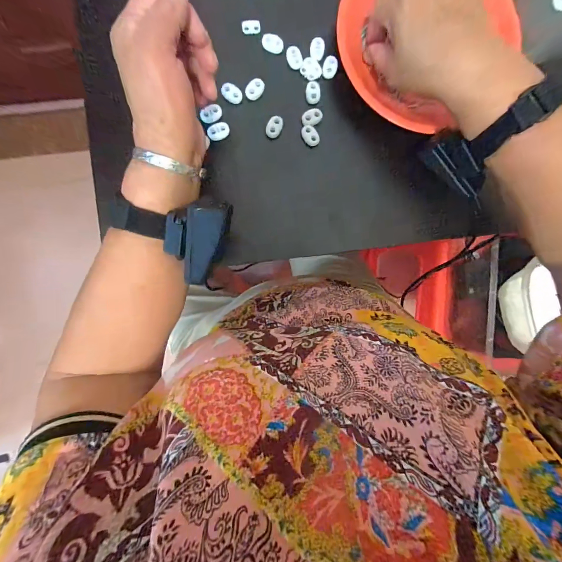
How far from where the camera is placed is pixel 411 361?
204 millimetres

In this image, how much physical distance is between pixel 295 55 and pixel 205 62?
11.9 cm

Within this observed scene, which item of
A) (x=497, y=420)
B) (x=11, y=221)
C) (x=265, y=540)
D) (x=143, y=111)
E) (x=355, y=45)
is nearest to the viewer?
(x=265, y=540)

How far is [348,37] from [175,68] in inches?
7.92

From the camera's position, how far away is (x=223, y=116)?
29.1cm

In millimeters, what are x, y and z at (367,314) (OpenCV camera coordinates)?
(89, 35, 290)

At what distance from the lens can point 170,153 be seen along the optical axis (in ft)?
0.69

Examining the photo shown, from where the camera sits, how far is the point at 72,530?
146 mm

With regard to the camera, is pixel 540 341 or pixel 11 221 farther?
pixel 11 221

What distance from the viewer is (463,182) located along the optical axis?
10.83 inches

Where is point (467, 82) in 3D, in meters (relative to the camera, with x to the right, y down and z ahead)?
(0.148, -0.157, 0.220)

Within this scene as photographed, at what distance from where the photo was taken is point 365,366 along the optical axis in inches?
8.20

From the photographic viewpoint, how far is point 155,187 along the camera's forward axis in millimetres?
215

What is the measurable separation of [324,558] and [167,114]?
0.883ft

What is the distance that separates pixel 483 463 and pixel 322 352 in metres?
0.11

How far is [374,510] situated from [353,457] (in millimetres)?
25

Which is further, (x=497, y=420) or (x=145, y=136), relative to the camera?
(x=145, y=136)

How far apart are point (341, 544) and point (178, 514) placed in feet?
0.26

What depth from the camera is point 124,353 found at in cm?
25.6

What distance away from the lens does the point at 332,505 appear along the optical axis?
153 mm

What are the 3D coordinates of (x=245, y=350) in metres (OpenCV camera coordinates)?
(-0.029, 0.057, 0.235)

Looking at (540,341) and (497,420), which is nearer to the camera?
(497,420)

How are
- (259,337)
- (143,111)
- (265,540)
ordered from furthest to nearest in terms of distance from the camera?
1. (259,337)
2. (143,111)
3. (265,540)
